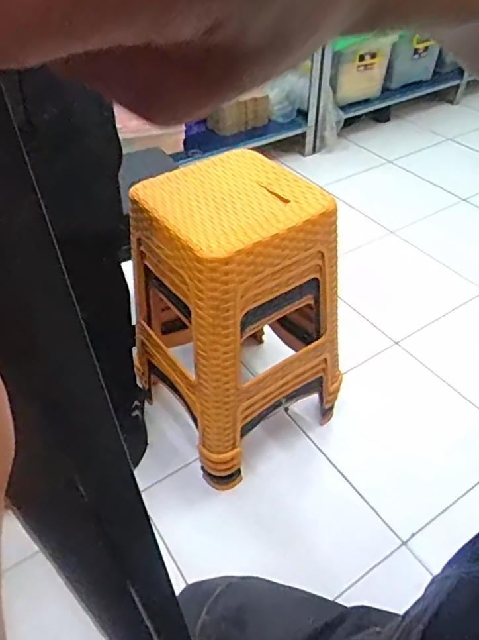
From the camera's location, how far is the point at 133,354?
1179 mm

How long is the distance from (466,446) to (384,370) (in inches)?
12.09

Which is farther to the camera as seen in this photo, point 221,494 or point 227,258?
point 221,494

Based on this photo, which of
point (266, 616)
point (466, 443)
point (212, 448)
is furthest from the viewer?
point (466, 443)

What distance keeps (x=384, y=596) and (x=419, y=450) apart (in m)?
0.411

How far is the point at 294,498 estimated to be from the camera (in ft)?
3.696

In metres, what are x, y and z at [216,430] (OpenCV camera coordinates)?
(-0.045, 0.218, 0.969)

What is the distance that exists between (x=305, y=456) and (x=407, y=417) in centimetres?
30.2

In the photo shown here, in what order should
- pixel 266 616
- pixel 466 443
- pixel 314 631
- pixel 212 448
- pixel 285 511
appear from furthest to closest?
1. pixel 466 443
2. pixel 285 511
3. pixel 212 448
4. pixel 266 616
5. pixel 314 631

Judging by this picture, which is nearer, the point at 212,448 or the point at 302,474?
the point at 212,448

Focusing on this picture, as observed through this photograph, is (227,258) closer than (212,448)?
Yes

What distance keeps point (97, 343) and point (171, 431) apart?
28.3 cm

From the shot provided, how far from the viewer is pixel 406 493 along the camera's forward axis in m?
1.309

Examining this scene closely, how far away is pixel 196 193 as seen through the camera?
88.1 centimetres

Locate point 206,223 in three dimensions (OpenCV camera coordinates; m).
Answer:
(-0.054, -0.159, 0.815)

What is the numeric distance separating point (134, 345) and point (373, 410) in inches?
24.76

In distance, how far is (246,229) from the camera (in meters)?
0.794

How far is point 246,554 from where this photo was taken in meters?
1.067

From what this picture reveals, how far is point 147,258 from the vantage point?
897 mm

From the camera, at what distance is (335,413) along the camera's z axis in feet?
4.068

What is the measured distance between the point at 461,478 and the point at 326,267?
79.9 centimetres

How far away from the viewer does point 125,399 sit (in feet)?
3.905

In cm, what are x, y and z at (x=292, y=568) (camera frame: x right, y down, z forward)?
(11.4, 53.0, 105.4)
